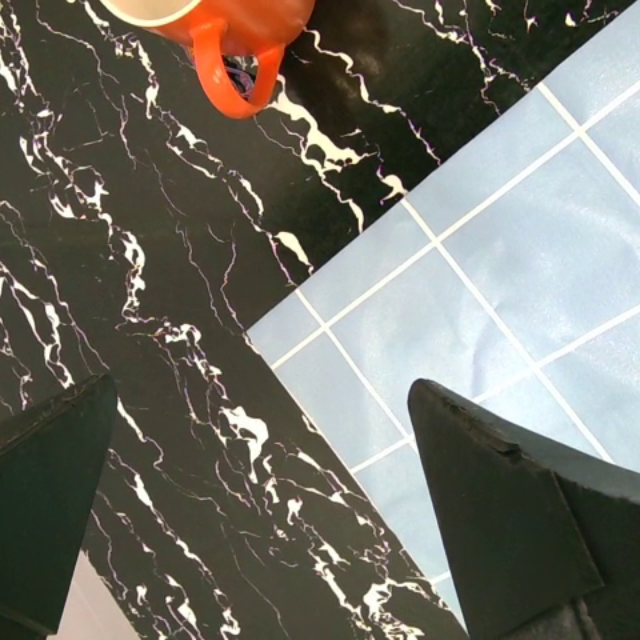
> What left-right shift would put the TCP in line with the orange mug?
Roughly 1.5 cm to the left for the orange mug.
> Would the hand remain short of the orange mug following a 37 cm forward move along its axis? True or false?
False
